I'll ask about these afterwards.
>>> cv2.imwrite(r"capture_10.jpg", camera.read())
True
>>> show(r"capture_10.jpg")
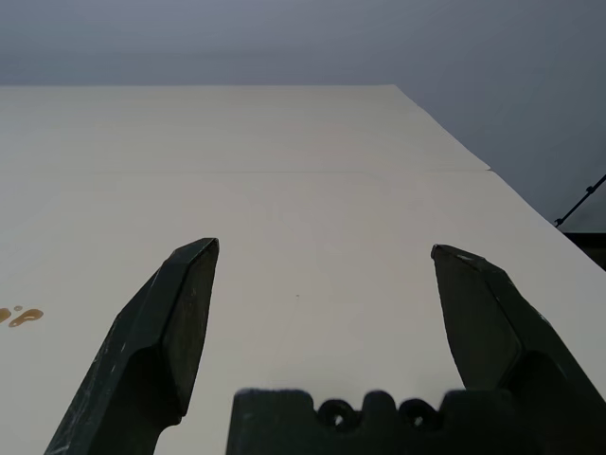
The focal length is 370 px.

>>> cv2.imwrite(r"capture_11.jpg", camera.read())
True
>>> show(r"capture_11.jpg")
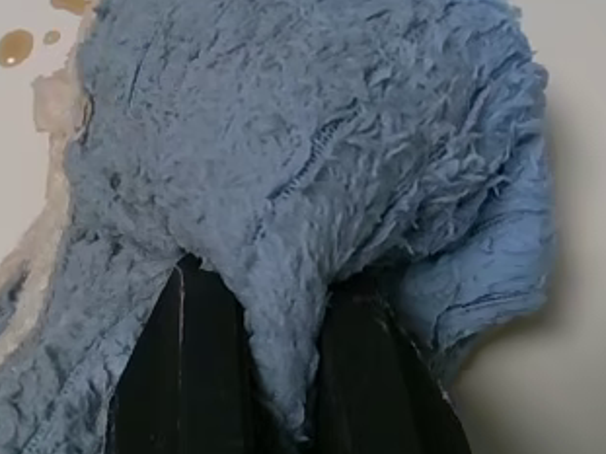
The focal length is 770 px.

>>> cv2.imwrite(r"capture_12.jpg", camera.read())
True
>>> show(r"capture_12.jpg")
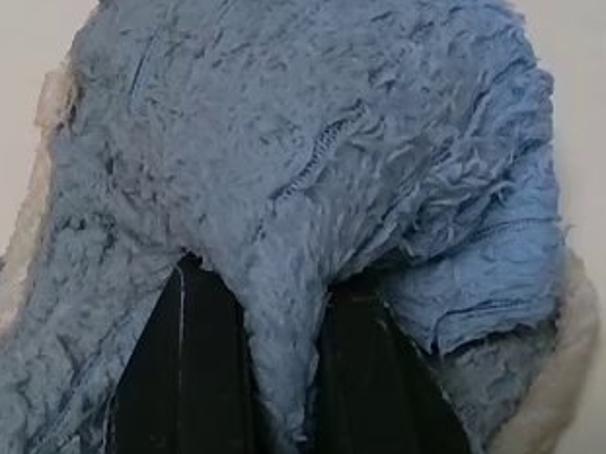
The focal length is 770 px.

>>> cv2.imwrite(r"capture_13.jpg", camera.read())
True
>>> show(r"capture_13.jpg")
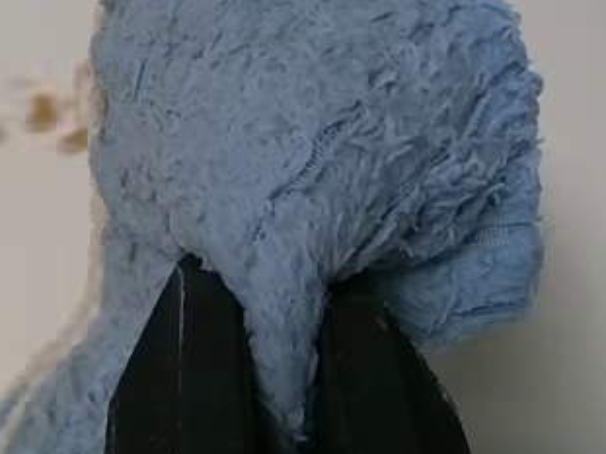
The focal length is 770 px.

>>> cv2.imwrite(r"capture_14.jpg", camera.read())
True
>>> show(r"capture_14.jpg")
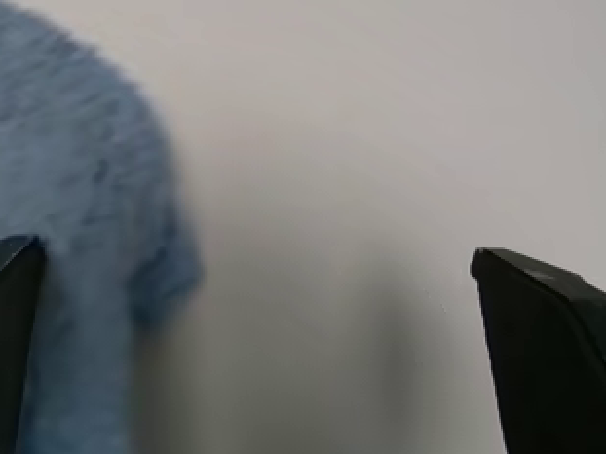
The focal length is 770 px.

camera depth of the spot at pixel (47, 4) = 7 in
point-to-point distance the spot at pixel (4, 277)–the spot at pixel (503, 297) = 3 in
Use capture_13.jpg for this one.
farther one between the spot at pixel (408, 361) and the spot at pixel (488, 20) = The spot at pixel (488, 20)
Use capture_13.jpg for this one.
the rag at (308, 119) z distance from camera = 4 in
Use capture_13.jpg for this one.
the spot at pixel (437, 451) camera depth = 3 in
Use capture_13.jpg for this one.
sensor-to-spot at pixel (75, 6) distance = 10 in
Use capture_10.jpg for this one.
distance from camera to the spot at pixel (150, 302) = 3 in
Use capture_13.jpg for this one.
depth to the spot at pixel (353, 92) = 4 in
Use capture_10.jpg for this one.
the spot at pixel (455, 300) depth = 4 in
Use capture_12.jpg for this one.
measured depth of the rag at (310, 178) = 4 in
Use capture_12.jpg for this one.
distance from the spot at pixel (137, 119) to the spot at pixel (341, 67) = 1 in
